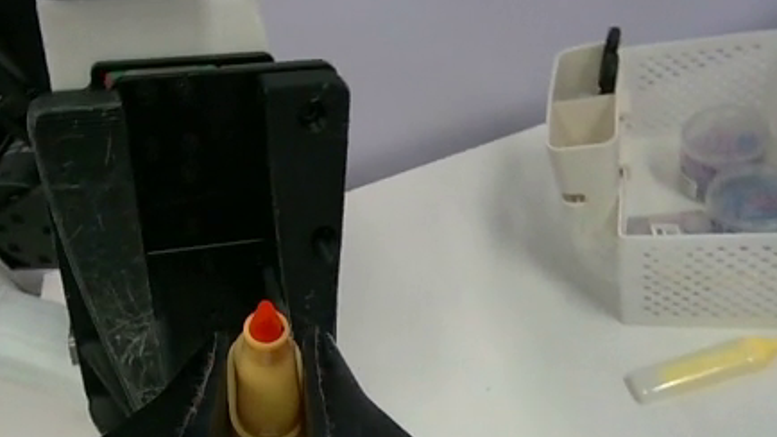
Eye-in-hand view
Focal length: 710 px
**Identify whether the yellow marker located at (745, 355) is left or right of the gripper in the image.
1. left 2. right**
2. right

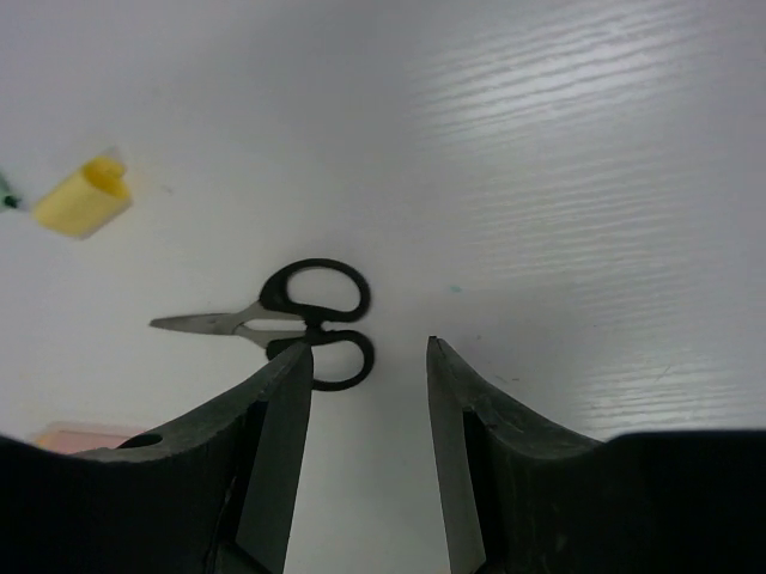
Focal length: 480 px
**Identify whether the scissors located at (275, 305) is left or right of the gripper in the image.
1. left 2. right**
1. left

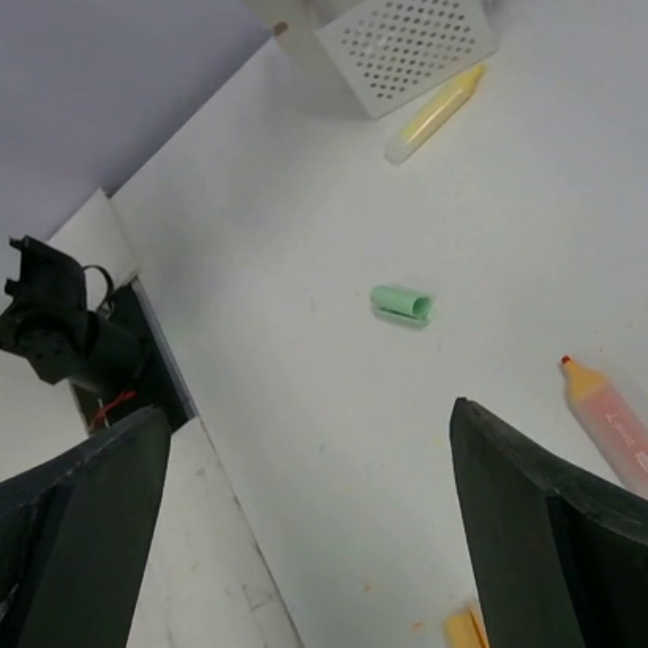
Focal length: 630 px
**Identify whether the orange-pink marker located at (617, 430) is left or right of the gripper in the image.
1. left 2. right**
2. right

